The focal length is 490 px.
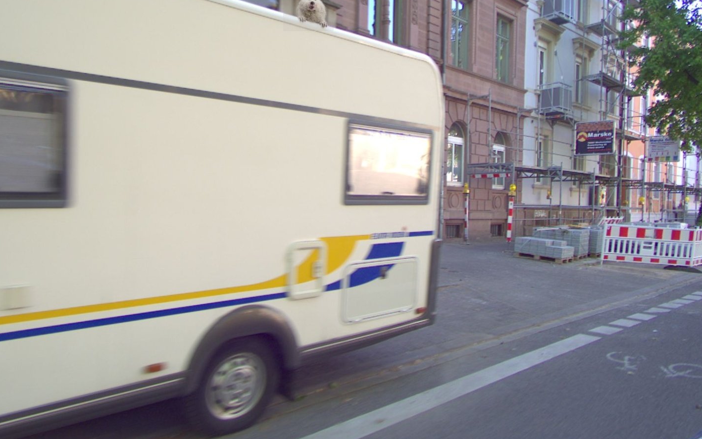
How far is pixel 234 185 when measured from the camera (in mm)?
3075

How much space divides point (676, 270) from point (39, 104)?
13957 millimetres

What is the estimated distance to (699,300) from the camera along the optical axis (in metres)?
8.88

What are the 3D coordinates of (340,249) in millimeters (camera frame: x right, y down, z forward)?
(-89, 217, 3765)

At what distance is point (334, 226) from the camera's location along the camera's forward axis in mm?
3701

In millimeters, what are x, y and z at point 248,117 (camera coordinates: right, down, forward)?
(-664, -636, 3103)

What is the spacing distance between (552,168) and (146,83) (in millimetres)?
16766

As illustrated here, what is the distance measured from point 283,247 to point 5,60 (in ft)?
6.34

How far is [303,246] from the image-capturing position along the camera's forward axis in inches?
138

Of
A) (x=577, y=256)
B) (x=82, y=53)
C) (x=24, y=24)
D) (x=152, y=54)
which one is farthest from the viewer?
(x=577, y=256)

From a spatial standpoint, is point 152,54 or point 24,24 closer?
point 24,24

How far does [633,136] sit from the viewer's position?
2466cm

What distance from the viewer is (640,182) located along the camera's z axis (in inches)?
1057

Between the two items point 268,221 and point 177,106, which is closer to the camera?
point 177,106

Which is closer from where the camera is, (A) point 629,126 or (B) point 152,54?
(B) point 152,54

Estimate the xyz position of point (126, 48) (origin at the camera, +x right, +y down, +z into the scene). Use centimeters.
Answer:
(-122, -89, 253)

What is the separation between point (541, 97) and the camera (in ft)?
63.4

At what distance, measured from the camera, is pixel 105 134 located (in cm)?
248

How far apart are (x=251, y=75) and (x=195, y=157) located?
25.5 inches

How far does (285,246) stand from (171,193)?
93 cm

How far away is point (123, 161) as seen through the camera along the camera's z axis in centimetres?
256

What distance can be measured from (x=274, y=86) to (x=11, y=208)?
1711 mm

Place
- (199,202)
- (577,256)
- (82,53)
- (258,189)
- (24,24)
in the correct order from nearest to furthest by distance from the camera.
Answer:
1. (24,24)
2. (82,53)
3. (199,202)
4. (258,189)
5. (577,256)
